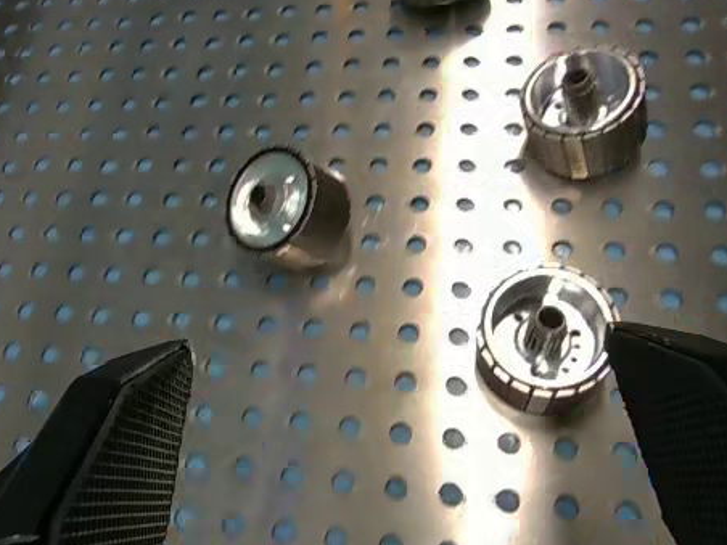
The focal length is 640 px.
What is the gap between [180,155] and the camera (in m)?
0.28

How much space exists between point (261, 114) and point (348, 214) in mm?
73

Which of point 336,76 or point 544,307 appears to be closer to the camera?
point 544,307

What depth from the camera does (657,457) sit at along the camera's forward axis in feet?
0.30

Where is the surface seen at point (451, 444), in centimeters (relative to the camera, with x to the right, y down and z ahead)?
(2.7, 5.4, 20.2)

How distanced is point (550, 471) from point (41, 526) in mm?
162

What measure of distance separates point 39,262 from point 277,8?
159mm

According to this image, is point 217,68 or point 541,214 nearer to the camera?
point 541,214

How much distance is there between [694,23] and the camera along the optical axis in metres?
0.26

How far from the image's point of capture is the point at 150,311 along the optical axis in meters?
0.24

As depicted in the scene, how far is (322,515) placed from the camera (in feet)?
0.65

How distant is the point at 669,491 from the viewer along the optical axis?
0.09 m

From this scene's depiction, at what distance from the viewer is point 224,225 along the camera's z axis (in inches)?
9.98

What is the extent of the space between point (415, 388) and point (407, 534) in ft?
0.15

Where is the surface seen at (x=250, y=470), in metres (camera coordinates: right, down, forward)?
(-0.037, 0.065, 0.208)

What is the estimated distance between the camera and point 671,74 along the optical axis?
0.801 feet

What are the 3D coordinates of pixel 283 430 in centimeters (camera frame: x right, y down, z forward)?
(-2.6, 5.3, 21.2)

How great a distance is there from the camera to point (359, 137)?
0.26 meters

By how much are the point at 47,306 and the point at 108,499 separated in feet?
0.69

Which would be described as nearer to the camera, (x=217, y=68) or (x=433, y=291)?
(x=433, y=291)

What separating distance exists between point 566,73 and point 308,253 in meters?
0.11
